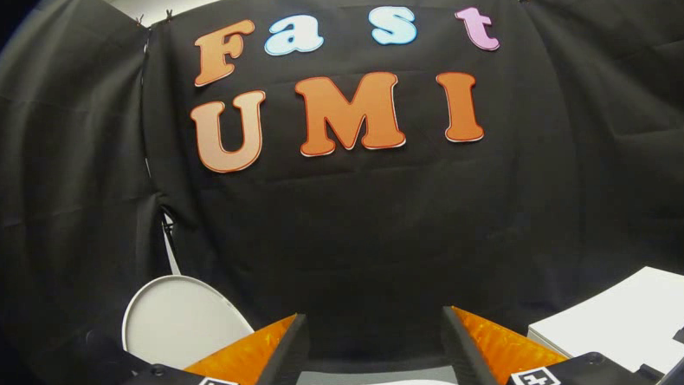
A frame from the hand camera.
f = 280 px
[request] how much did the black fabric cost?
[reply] Can't tell from a photo.
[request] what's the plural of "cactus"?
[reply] Cacti, or cactuses.
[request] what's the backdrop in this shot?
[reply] It's dark fabric hung up like a curtain, with colorful cutout letters on it.
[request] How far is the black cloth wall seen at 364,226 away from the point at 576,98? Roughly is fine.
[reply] 48 inches
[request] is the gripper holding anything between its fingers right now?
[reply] No, there's nothing between the fingers.
